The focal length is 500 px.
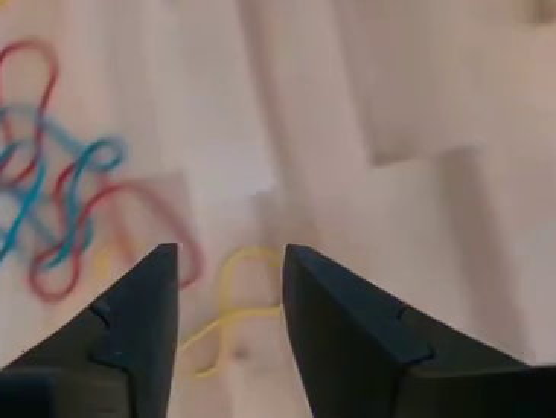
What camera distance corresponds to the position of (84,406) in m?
0.039

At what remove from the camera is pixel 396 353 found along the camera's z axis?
6.7cm

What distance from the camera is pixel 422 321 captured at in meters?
0.078

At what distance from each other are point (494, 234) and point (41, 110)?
0.229 m

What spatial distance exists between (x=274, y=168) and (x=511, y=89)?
0.350 ft

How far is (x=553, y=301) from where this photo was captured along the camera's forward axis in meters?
0.229

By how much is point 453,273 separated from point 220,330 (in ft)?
0.354

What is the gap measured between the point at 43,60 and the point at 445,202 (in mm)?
216

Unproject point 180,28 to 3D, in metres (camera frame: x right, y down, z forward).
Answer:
(-0.050, -0.092, 0.245)

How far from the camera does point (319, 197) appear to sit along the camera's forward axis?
0.782 feet

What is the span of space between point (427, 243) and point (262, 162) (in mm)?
82

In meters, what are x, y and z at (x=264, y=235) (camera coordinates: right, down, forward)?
(-0.008, 0.013, 0.240)

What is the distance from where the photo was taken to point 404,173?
0.235 metres

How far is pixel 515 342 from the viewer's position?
0.756 feet

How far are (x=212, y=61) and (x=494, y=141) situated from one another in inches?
5.22

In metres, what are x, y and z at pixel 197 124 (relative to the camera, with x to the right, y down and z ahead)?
(-0.041, -0.042, 0.244)

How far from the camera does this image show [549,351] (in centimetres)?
22.9

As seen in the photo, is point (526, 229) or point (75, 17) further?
point (75, 17)

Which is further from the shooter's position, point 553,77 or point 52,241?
point 52,241

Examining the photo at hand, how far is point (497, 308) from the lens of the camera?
231mm
